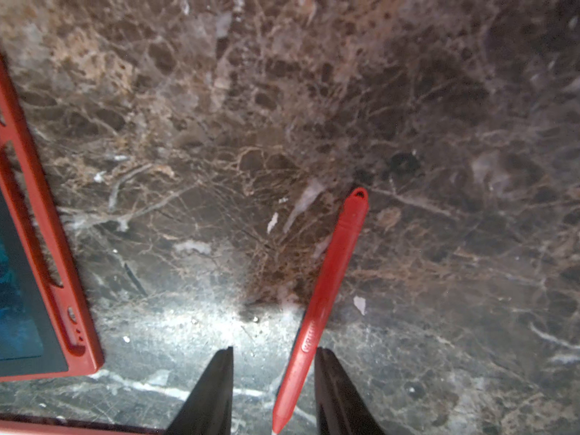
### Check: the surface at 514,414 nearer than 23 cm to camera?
Yes.

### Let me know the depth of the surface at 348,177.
Roughly 9.6 cm.

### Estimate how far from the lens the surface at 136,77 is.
Roughly 8.9 cm.

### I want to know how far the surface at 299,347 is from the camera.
Roughly 10.6 cm.

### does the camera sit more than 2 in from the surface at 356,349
Yes.

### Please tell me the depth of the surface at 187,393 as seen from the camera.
Roughly 11.6 cm.

